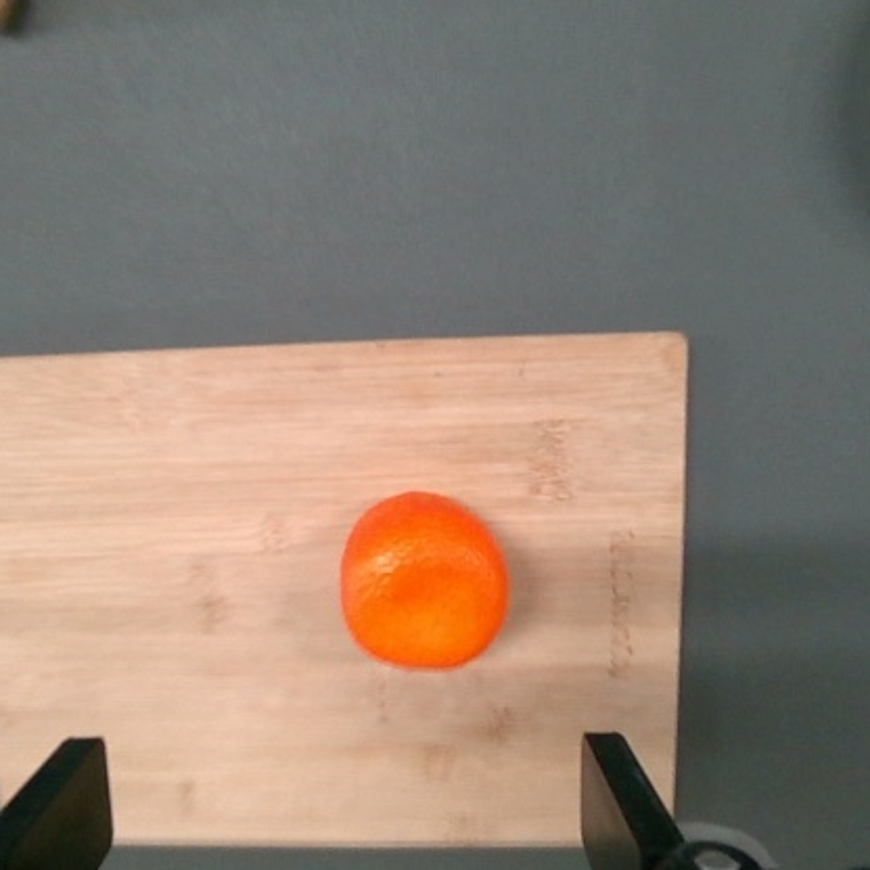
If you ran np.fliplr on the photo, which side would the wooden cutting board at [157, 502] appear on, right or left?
Right.
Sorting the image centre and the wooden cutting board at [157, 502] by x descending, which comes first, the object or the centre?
The centre.
